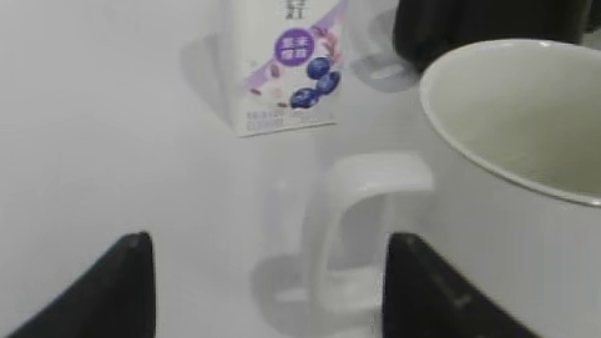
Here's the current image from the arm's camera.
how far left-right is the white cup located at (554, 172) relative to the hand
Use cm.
right: 10

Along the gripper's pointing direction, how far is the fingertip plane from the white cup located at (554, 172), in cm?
9

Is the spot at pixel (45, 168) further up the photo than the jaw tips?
yes

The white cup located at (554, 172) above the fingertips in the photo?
yes

